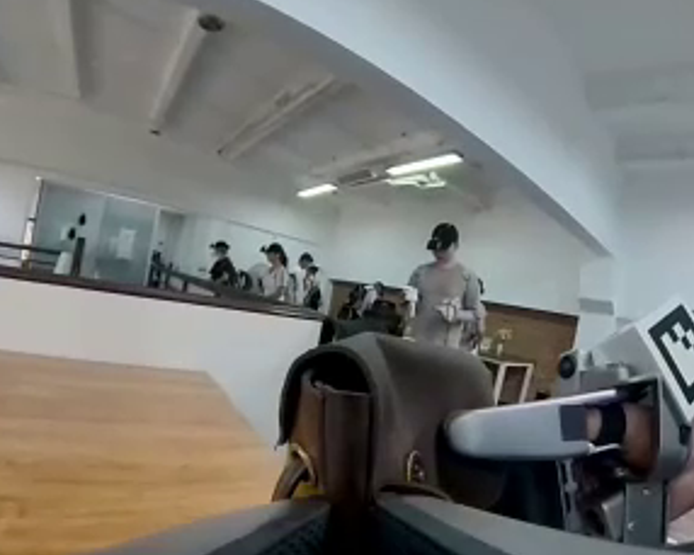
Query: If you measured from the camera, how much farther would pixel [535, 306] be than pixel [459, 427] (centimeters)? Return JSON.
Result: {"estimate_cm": 400}
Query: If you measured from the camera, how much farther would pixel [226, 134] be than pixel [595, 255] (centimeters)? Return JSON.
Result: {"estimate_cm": 209}
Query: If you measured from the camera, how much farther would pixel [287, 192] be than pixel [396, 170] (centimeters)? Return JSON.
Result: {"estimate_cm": 150}
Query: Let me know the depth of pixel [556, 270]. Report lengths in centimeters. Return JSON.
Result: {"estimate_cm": 406}
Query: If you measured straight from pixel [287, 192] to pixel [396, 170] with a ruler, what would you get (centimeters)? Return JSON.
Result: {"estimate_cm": 220}
